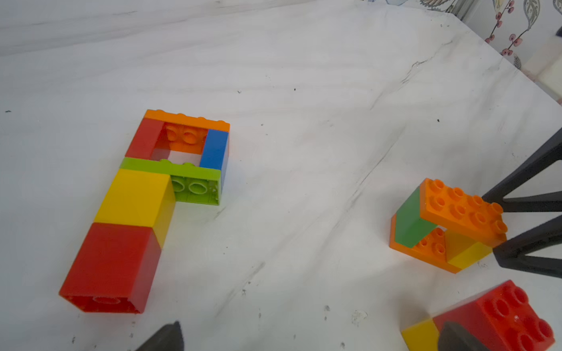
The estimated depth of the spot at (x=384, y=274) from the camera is 8.1 in.
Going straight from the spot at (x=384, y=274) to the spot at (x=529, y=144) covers 13.8 in.
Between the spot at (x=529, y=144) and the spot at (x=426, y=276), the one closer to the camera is the spot at (x=426, y=276).
